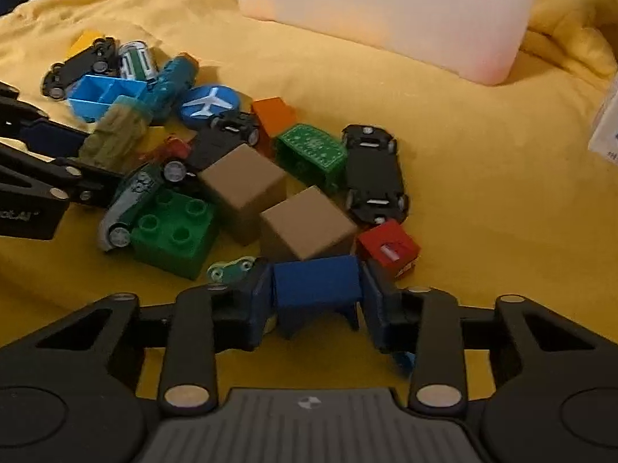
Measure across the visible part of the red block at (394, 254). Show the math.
Physical size ≈ 2.4 cm
Endpoints: (372, 228), (407, 270)
Size in the image = √((407 − 372)² + (270 − 228)²) = 55 px
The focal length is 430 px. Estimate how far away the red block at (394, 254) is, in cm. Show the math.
Distance from the camera = focal length × physical size / size in the image = 430 × 2.4 / 55 = 18.8 cm
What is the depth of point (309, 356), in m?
0.153
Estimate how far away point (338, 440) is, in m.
0.048
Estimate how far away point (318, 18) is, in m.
0.320
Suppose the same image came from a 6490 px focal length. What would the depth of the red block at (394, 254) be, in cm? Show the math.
Distance from the camera = focal length × physical size / size in the image = 6490 × 2.4 / 55 = 283.2 cm
